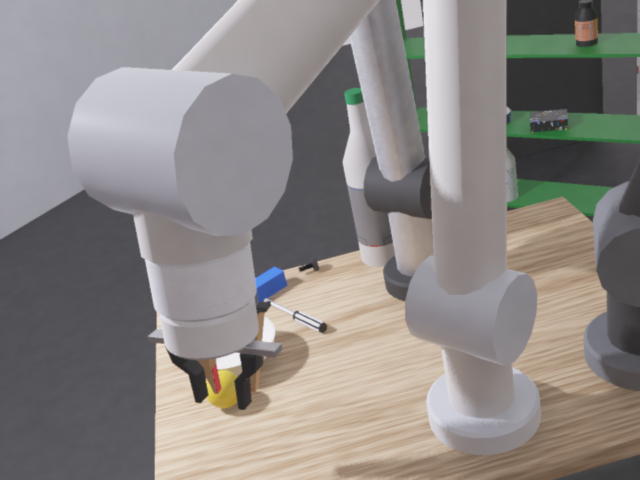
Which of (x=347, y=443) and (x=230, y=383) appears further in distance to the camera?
(x=230, y=383)

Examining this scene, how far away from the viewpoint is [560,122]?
1979 millimetres

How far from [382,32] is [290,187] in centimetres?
259.5

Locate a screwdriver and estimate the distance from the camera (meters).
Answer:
(302, 318), 1.201 meters

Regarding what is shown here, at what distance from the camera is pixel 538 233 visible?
1.314 m

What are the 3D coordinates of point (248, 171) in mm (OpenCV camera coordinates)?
(-46, -44, 501)

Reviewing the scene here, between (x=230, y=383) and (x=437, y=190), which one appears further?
(x=230, y=383)

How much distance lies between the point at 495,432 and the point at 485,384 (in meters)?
0.057

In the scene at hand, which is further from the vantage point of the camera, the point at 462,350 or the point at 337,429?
the point at 337,429

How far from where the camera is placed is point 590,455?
886mm

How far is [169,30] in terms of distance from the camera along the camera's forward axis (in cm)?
443.1

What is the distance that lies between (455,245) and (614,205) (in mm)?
234

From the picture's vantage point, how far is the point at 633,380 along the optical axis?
37.00 inches

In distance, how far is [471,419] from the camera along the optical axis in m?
0.913

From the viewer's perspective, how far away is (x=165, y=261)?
518mm

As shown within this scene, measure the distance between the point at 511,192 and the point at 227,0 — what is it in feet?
10.378

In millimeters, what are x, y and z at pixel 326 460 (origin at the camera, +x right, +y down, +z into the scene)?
(8, 270, 950)

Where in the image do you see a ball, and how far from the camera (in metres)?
(226, 393), 1.044 metres

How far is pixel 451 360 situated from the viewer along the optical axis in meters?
0.891
